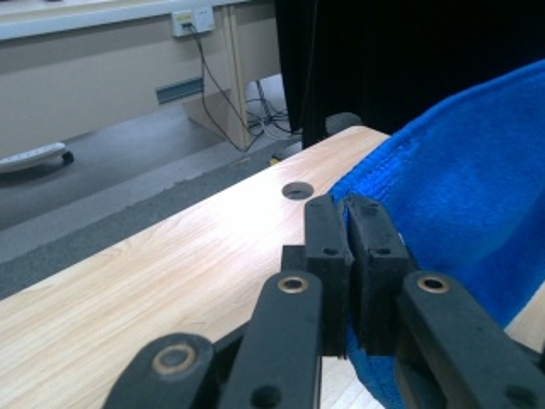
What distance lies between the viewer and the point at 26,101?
4.158 feet

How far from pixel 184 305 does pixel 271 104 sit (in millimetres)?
1889

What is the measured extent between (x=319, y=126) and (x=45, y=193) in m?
1.257

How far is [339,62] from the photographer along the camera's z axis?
1633 millimetres

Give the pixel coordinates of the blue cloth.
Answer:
[496, 171]

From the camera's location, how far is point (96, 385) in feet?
1.144

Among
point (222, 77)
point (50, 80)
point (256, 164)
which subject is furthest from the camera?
point (256, 164)

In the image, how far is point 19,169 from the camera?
1739 millimetres

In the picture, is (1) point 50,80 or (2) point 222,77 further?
(2) point 222,77

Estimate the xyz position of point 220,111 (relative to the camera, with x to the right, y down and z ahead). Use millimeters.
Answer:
(-260, -472, 1909)

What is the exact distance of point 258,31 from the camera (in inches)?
65.49

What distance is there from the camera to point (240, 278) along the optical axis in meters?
0.438

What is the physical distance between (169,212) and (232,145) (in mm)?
578

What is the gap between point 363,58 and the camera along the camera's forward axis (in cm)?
151.5

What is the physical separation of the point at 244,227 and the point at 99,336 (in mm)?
211

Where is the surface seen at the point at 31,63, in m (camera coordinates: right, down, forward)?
(-0.757, -0.444, 1.228)

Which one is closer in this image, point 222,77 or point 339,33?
point 339,33

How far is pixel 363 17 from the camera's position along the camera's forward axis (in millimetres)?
1435
